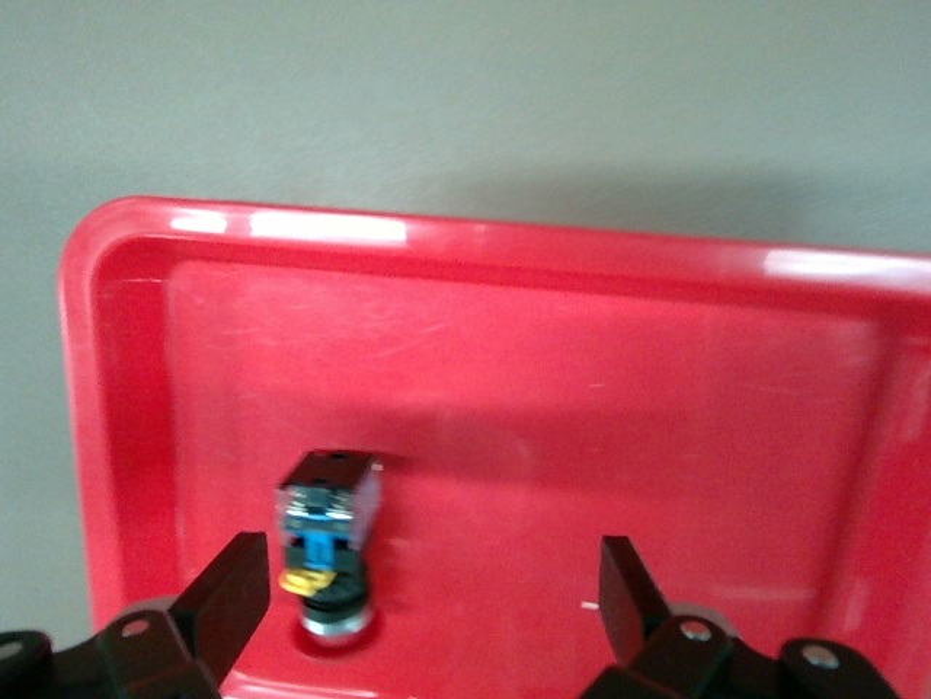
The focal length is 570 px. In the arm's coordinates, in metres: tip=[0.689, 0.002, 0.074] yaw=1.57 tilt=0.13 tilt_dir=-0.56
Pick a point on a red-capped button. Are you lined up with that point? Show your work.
Red-capped button: at (329, 536)
Spot straight below the gripper: (457, 471)
Error right in the image ≈ -0.045 m
Error up in the image ≈ -0.012 m
Image right, in the arm's axes = (cos(yaw), sin(yaw)) = (cos(1.57), sin(1.57)) = (0.001, 1.000)
Image up, in the arm's axes = (-sin(yaw), cos(yaw)) = (-1.000, 0.001)
Move = error right · image right + error up · image up = -0.045 · (0.001, 1.000) + (-0.012) · (-1.000, 0.001) = (0.012, -0.045) m
Goal = tip + move = (0.689, 0.002) + (0.012, -0.045) = (0.701, -0.043) m
Distance to move = √(0.012² + (-0.045)²) = 0.047 m
Lined up (within 0.02 m)? 0.047 ≥ 0.02, so no
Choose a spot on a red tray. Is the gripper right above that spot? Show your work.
Red tray: at (611, 379)
Spot straight below the gripper: (457, 471)
Error right in the image ≈ 0.061 m
Error up in the image ≈ 0.039 m
Image right, in the arm's axes = (cos(yaw), sin(yaw)) = (cos(1.57), sin(1.57)) = (0.001, 1.000)
Image up, in the arm's axes = (-sin(yaw), cos(yaw)) = (-1.000, 0.001)
Move = error right · image right + error up · image up = 0.061 · (0.001, 1.000) + 0.039 · (-1.000, 0.001) = (-0.039, 0.061) m
Goal = tip + move = (0.689, 0.002) + (-0.039, 0.061) = (0.650, 0.063) m
Distance to move = √((-0.039)² + 0.061²) = 0.072 m
Lined up (within 0.02 m)? 0.072 ≥ 0.02, so no
